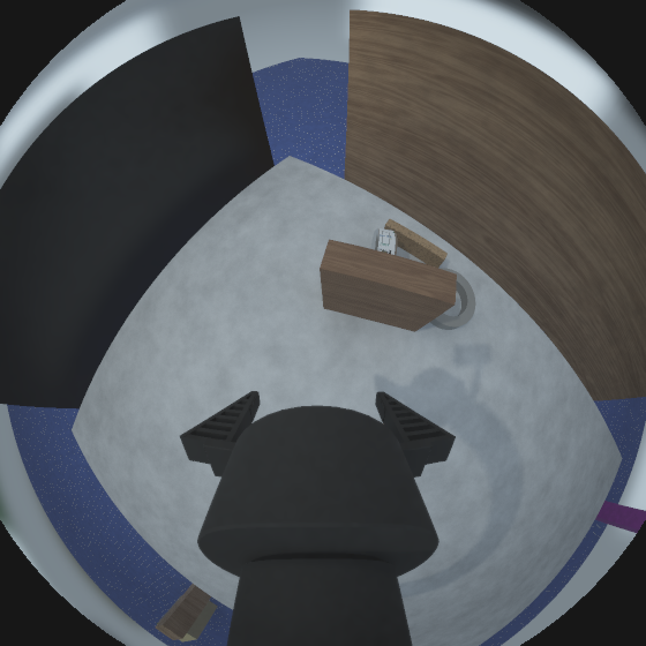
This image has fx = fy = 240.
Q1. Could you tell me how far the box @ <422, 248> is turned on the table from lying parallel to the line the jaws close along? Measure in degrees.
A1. 34°

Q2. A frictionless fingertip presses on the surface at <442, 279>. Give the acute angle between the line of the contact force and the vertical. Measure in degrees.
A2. 0°

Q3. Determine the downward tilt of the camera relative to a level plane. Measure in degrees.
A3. 75°

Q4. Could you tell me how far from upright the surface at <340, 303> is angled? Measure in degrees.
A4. 0°

